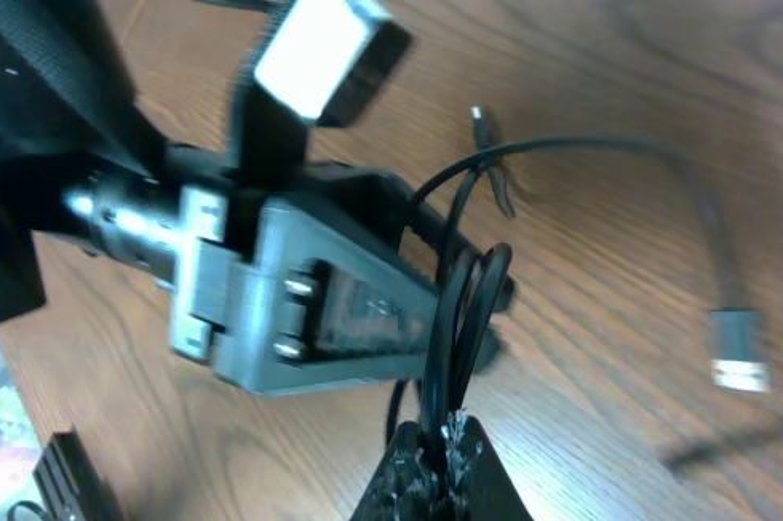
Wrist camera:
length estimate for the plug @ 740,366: 0.043m
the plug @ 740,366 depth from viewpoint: 0.274m
